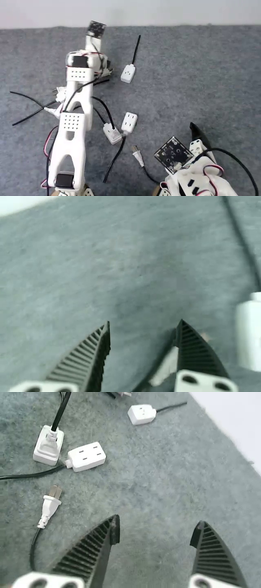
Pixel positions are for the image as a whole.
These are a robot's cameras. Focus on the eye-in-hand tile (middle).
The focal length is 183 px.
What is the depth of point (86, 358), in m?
0.09
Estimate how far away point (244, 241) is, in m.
0.17
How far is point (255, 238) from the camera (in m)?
0.17
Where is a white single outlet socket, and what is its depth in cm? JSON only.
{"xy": [248, 335], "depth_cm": 13.0}
